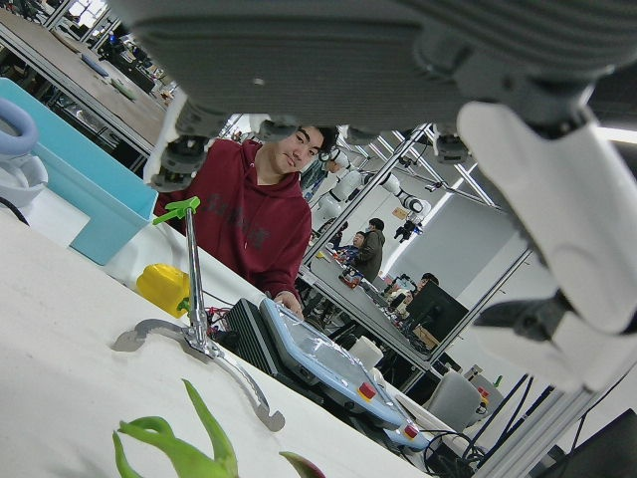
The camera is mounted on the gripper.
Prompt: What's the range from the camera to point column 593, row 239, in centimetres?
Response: 7.1 cm.

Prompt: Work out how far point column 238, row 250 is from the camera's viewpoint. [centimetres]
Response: 148.8 cm.

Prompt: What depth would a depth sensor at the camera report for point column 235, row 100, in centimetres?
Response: 9.4 cm.

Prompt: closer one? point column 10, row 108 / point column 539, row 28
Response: Point column 539, row 28.

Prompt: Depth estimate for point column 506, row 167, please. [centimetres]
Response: 7.7 cm.

